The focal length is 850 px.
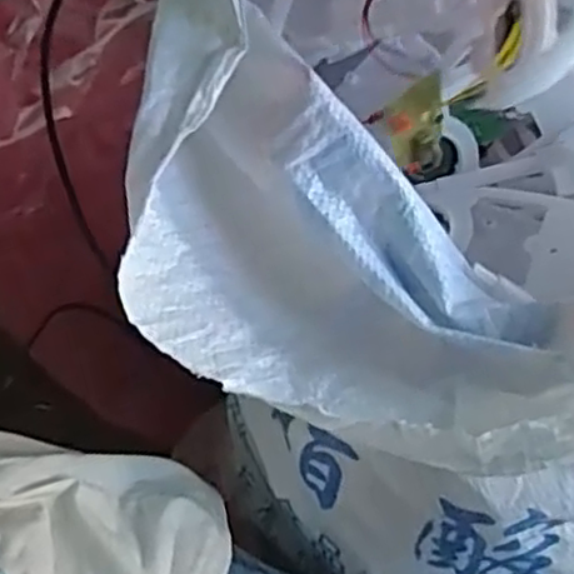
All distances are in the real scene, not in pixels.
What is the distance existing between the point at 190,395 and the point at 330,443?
38.2 cm

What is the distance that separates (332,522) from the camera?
45.9 centimetres

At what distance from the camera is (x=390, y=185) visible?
0.32m

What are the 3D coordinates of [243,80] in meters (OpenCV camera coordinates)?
(-0.019, -0.092, 0.375)

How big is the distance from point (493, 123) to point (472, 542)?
0.662 ft

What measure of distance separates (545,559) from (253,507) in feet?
0.68

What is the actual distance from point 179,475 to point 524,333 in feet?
0.91

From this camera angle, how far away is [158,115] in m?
0.36

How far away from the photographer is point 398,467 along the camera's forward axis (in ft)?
1.34

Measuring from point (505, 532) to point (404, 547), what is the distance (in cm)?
5.9

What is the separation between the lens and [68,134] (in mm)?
604

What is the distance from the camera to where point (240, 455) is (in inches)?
22.18

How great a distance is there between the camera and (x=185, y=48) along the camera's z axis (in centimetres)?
38.0

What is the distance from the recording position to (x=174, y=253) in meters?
0.36

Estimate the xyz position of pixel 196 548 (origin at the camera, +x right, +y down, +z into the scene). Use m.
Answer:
(-0.047, 0.136, 0.458)

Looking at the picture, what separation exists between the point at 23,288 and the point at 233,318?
399mm

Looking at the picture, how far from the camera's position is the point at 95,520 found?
17.00 inches

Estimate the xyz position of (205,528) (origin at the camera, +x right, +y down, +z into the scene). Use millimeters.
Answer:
(-43, 129, 470)
